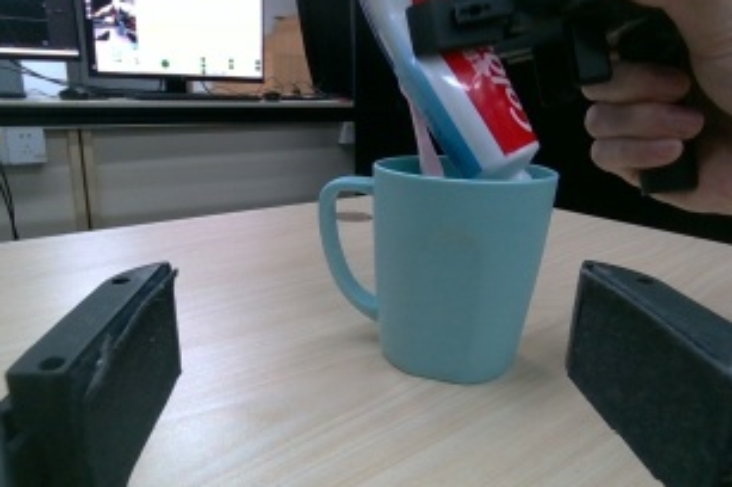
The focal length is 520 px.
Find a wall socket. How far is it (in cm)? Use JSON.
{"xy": [15, 144], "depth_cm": 127.2}
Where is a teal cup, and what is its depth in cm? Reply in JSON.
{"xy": [461, 227], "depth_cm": 22.2}
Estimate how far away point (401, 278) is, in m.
0.245
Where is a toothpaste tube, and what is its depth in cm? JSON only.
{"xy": [456, 84], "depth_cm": 23.2}
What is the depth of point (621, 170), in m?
0.256
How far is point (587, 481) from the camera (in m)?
0.193
